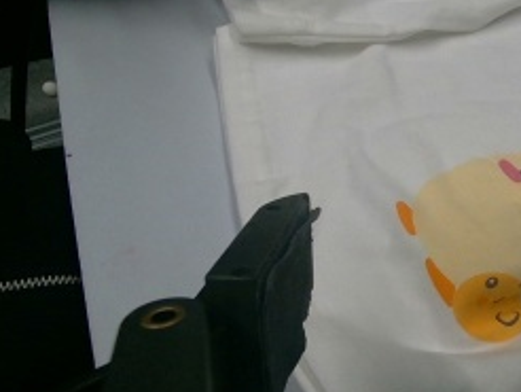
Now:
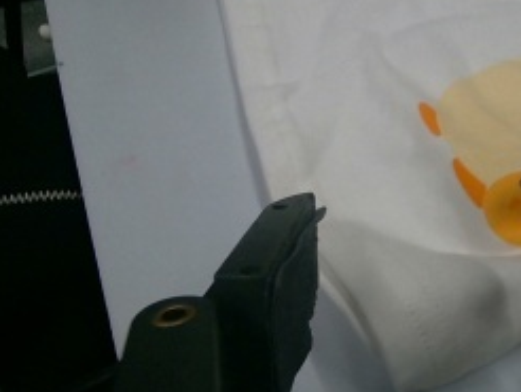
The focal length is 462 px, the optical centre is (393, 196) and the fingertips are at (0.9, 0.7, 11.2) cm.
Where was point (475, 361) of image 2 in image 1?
out of view
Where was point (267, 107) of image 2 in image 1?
[259, 202]
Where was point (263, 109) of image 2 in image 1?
[255, 203]
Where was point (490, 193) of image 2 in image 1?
[459, 293]
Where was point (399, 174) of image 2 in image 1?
[377, 272]
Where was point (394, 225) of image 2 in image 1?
[371, 323]
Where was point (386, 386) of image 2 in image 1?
out of view
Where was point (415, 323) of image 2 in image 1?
out of view
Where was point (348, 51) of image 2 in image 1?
[334, 149]
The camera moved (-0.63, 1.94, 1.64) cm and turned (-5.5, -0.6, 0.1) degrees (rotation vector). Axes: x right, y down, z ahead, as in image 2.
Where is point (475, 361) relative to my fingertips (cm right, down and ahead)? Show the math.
In image 1: out of view, so can't triangulate
Depth by eye ≈ 12.4 cm
Right of the camera = (x − centre x) × depth ÷ focal length = (475 − 393) × 12.4 ÷ 462 = 2.2 cm
Down from the camera = (y − centre y) × depth ÷ focal length = (361 − 196) × 12.4 ÷ 462 = 4.4 cm
Offset = (right, down, depth) − fingertips = (2.2, 4.4, 12.4) − (0.9, 0.7, 11.2) = (1.3, 3.7, 1.2) cm
If I closed now, would that point be between the fingertips? no
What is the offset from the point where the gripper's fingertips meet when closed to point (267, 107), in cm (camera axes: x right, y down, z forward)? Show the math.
In image 1: (259, 202)
Lens distortion: small
Without the rotation = (259, 202) rotated by (5.5, 0.6, -0.1) degrees = (264, 158)
Shift in y = 158 − 107 = 51 px
Pixels from centre = 158 − 196 = -38 px
Depth = (focal length × move down − pixels from centre × move ahead) ÷ shift = (462 × 1.94 − (-38) × 1.64) ÷ 51 = (896.28 − (-62.32)) ÷ 51 = 958.6 ÷ 51 = 18.8 cm
Right of the camera = (x − centre x) × depth ÷ focal length = (267 − 393) × 18.8 ÷ 462 = -5.1 cm
Down from the camera = (y − centre y) × depth ÷ focal length = (107 − 196) × 18.8 ÷ 462 = -3.6 cm
Offset = (right, down, depth) − fingertips = (-5.1, -3.6, 18.8) − (0.9, 0.7, 11.2) = (-6.0, -4.3, 7.6) cm
If I closed now, would that point be between the fingertips? no
